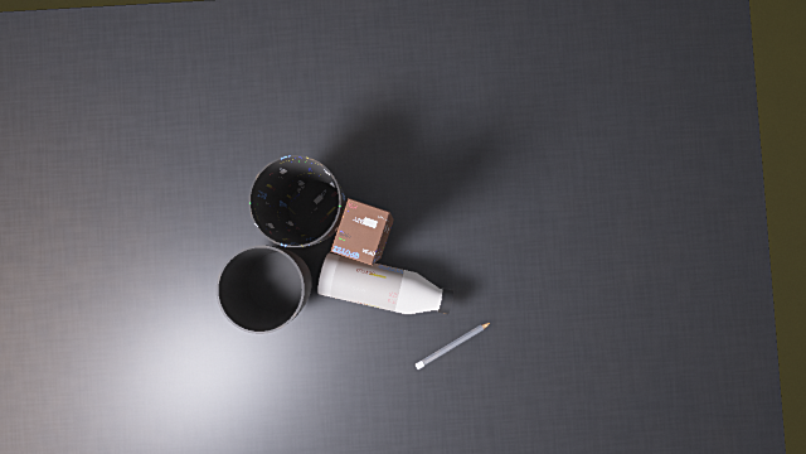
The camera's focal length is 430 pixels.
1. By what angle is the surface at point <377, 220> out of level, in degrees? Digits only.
0
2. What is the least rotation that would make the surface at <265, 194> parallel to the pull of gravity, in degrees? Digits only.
3
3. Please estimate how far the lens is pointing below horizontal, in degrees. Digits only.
88
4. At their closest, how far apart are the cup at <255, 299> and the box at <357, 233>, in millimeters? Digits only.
51
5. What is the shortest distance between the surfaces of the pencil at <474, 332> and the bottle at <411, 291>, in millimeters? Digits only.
40
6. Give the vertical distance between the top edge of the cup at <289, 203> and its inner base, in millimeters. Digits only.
110
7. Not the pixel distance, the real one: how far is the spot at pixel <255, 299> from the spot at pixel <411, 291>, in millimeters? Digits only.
199
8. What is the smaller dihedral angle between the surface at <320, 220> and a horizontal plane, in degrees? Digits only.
0
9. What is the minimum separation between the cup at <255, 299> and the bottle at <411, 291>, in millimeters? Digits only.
10
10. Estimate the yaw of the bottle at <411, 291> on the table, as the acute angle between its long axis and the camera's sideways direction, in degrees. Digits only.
13
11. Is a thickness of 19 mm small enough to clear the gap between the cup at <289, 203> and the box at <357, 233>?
No.
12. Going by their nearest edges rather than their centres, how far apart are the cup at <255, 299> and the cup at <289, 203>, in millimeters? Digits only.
10
